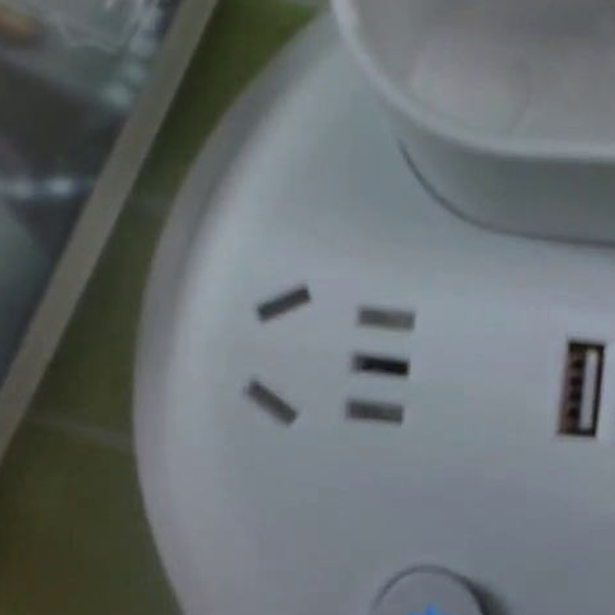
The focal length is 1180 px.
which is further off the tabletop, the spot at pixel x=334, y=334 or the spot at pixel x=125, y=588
spot at pixel x=334, y=334
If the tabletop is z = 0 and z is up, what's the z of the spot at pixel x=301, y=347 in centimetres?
3.1
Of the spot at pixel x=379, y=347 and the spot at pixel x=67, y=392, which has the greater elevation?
spot at pixel x=379, y=347
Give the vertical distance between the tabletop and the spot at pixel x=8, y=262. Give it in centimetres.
3.8
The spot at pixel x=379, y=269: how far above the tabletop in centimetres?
3.1
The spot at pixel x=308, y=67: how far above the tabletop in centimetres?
2.8
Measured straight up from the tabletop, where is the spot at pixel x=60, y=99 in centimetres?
3.8
